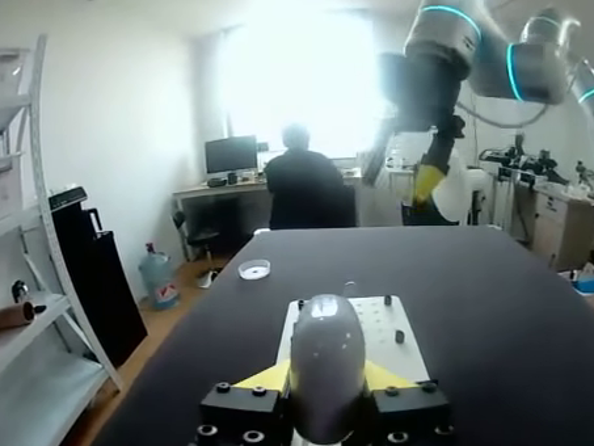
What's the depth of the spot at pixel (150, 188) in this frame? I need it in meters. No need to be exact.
2.10 meters

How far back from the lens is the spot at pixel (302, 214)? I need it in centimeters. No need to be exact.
178 centimeters

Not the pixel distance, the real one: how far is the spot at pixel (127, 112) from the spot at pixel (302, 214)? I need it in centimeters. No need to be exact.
160 centimeters

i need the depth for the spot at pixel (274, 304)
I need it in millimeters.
399 millimeters

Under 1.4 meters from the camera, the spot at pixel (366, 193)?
no

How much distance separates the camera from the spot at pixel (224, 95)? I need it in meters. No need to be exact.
2.73 meters

